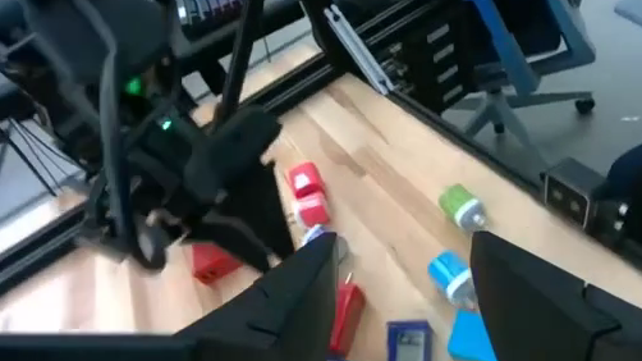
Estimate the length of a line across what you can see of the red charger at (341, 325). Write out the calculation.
Real size ≈ 5.9 cm
Opposite edges: (332, 353), (356, 284)
Size in the image = sqrt((356 - 332)^2 + (353 - 284)^2) = 73 px
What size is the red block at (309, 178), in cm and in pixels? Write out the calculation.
Real size ≈ 3.7 cm
Opposite edges: (290, 185), (320, 175)
Size in the image = sqrt((320 - 290)^2 + (185 - 175)^2) = 32 px
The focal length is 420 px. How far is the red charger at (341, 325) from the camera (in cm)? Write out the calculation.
Depth = focal length * real size / size in the image = 420 * 5.9 / 73 = 33.9 cm
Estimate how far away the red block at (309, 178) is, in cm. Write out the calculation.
Depth = focal length * real size / size in the image = 420 * 3.7 / 32 = 48.6 cm
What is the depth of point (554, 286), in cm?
7.4
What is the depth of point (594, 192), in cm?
32.1
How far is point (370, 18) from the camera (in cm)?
71.7
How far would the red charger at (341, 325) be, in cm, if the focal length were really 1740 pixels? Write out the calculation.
Depth = focal length * real size / size in the image = 1740 * 5.9 / 73 = 140.6 cm
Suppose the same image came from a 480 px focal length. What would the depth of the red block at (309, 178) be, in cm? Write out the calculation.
Depth = focal length * real size / size in the image = 480 * 3.7 / 32 = 55.5 cm
